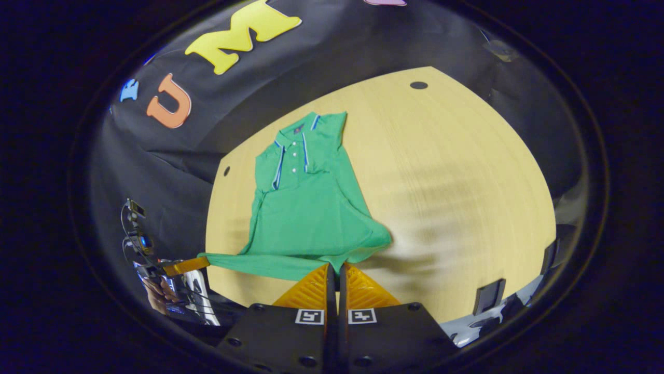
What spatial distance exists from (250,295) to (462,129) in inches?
26.61

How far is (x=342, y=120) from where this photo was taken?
39.7 centimetres

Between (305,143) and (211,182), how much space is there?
929mm

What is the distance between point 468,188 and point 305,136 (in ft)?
1.379

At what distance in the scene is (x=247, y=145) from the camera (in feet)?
2.106

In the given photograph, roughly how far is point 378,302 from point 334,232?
0.709 ft

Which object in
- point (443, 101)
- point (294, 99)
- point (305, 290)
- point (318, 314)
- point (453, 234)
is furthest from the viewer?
point (294, 99)

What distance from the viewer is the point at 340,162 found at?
1.139ft

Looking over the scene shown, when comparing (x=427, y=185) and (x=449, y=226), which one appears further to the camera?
(x=427, y=185)

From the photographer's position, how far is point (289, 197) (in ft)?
1.238

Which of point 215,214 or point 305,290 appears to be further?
point 215,214

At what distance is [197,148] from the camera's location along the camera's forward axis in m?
0.624

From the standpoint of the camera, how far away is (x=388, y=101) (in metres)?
0.370

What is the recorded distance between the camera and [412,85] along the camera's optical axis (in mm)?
356

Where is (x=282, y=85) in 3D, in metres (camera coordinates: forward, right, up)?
(0.445, -0.173, 0.414)

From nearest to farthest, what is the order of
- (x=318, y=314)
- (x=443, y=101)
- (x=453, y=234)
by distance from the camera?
(x=318, y=314), (x=453, y=234), (x=443, y=101)

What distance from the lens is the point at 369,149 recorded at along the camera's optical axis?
0.336 metres

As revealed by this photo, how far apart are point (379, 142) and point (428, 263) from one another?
0.912ft

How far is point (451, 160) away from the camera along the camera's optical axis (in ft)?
0.796

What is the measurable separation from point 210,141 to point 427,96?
895 mm

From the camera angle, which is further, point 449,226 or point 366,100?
point 366,100

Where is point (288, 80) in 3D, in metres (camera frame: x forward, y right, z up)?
(0.428, -0.152, 0.424)

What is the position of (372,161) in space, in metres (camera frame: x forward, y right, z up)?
(0.320, 0.078, 0.068)
